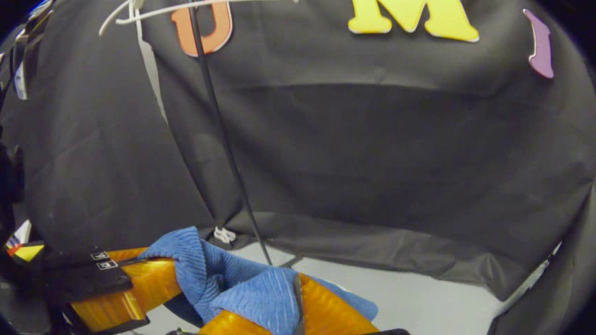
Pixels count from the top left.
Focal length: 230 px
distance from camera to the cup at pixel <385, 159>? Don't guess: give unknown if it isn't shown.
unknown
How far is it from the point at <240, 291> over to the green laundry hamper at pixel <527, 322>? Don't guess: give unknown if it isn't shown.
unknown
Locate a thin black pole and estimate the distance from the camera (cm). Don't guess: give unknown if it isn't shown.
<223, 129>, 55 cm
